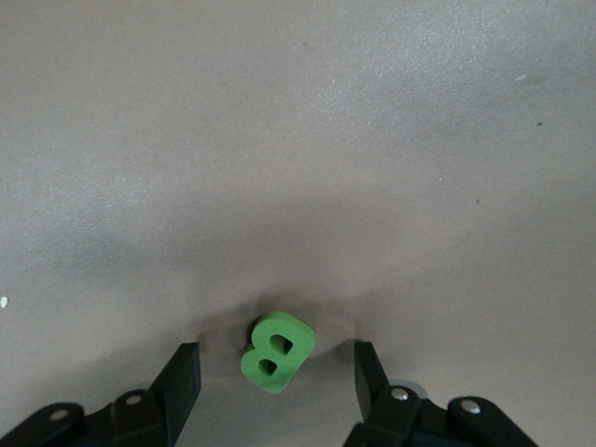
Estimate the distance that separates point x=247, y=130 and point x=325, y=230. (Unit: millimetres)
50 millimetres.
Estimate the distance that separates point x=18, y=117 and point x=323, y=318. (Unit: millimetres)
148 millimetres.
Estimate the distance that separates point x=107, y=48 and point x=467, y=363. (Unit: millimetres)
195 millimetres.
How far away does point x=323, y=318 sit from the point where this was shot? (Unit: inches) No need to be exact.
6 inches.
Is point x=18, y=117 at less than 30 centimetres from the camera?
Yep.
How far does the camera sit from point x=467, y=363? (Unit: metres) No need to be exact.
0.16 metres.
